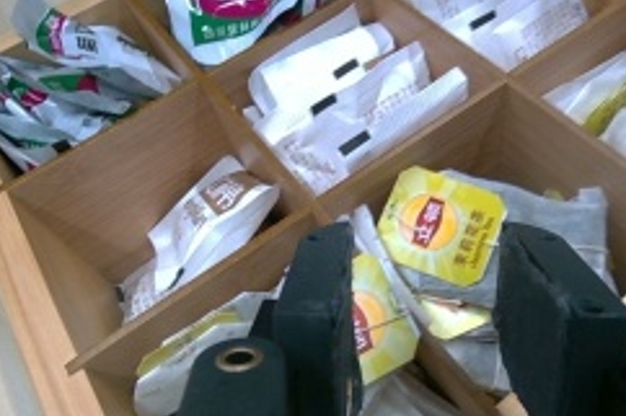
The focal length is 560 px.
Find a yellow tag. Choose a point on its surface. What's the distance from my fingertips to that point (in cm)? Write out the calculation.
Where the fingertips would meet: at (421, 262), depth ≈ 11.2 cm
Yellow tag: at (441, 223), depth ≈ 15.6 cm
Forward = object depth - fingertip depth = 15.6 - 11.2 = 4.4 cm
Right of the fingertips ≈ 0.9 cm
Down from the fingertips ≈ -0.8 cm
Total distance = √(forward² + right² + down²) = √(4.4² + 0.9² + (-0.8)²) = 4.6 cm
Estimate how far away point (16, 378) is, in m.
0.216
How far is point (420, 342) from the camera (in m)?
0.131
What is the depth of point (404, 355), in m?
0.121
